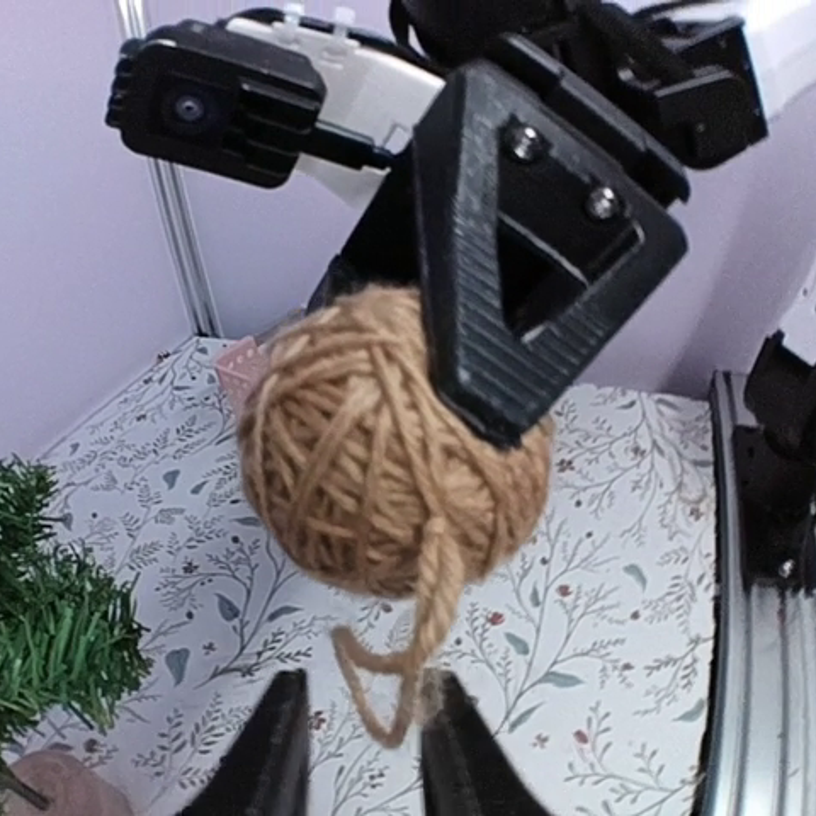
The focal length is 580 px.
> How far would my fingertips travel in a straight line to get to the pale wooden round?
28 cm
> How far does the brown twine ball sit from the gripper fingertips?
4 cm
